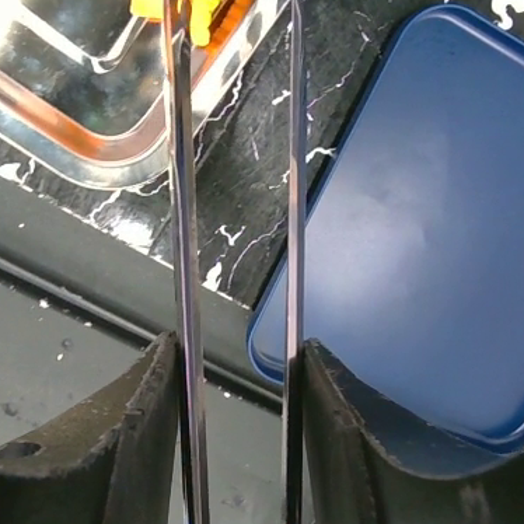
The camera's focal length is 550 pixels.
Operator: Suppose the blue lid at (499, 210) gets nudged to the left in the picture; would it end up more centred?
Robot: yes
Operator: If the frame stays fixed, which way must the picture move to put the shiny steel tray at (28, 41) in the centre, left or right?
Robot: right
